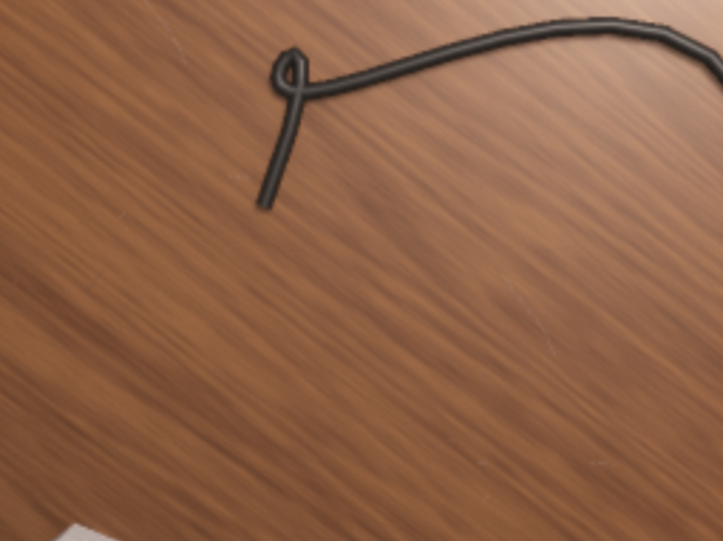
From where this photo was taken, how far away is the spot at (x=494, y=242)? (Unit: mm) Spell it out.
Four hundred one millimetres
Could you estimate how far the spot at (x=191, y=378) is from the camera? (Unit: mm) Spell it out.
Four hundred twelve millimetres
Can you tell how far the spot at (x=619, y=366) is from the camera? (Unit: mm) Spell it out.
Four hundred three millimetres
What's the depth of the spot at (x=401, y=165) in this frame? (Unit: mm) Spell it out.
Four hundred one millimetres
